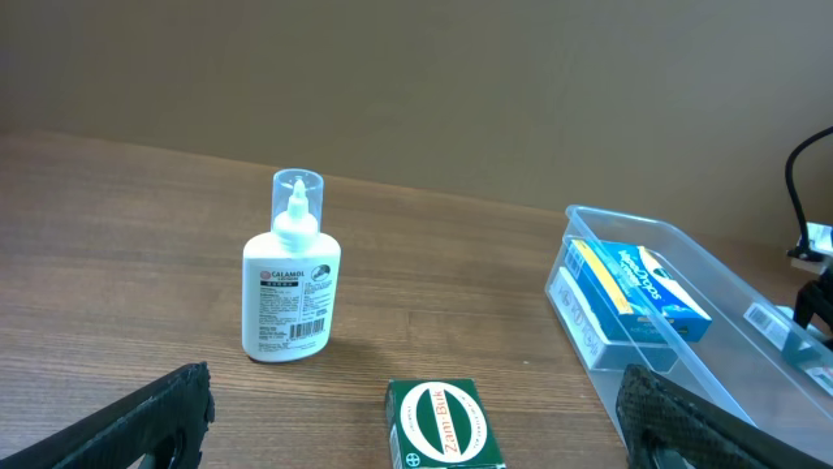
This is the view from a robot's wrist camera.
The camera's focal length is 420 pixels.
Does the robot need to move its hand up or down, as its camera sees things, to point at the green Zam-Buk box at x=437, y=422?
Down.
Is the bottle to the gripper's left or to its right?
Left.
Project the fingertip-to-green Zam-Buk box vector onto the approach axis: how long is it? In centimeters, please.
11.4 centimeters.
